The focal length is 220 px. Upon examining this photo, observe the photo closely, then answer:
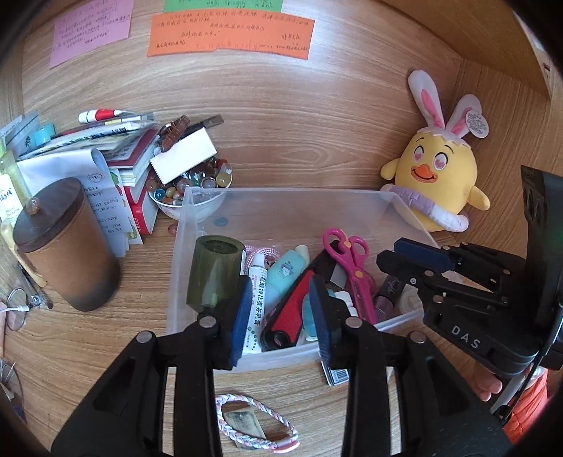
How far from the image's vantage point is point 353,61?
9.14 inches

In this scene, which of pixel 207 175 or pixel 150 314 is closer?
pixel 150 314

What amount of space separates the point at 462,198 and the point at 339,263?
0.236 m

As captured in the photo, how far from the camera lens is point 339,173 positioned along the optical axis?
0.371 m

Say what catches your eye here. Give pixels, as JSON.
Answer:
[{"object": "clear bin", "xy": [281, 197]}]

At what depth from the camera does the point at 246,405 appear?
0.420 ft

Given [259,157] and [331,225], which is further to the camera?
[259,157]

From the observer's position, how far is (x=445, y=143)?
0.805 feet

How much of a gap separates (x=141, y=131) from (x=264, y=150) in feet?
0.597

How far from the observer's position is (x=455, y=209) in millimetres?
255

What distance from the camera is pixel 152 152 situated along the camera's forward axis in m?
0.207

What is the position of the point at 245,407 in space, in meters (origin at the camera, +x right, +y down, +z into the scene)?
(-0.028, 0.141, 0.123)

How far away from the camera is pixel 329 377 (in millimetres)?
154

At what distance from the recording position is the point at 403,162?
32.1cm

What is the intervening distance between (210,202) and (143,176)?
9.1cm

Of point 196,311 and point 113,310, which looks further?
point 113,310

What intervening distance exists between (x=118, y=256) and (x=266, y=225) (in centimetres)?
19.3

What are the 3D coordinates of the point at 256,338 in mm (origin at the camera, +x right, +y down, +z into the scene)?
(-17, 77, 134)
